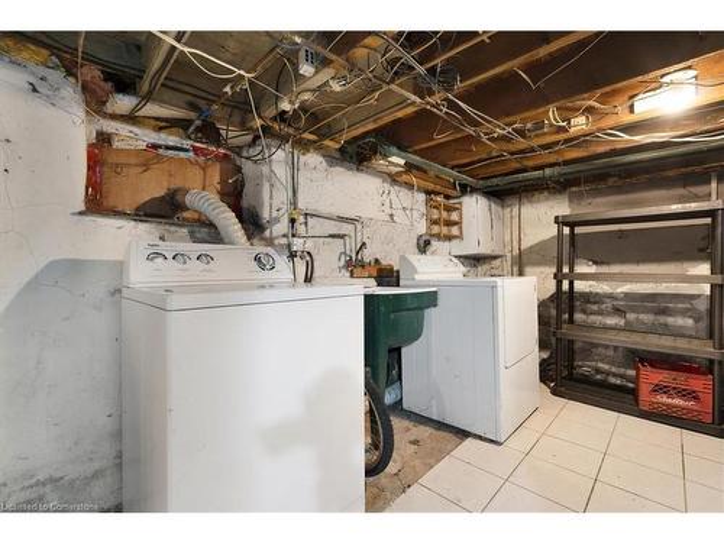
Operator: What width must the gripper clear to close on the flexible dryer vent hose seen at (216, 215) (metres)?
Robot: around 0.08 m
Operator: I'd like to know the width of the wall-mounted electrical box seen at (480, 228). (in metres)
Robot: around 0.30 m
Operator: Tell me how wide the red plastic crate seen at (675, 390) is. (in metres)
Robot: around 0.27 m
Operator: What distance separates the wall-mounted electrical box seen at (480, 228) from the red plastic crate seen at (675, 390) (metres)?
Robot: around 1.41 m
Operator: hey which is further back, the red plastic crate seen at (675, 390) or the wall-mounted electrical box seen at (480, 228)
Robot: the wall-mounted electrical box
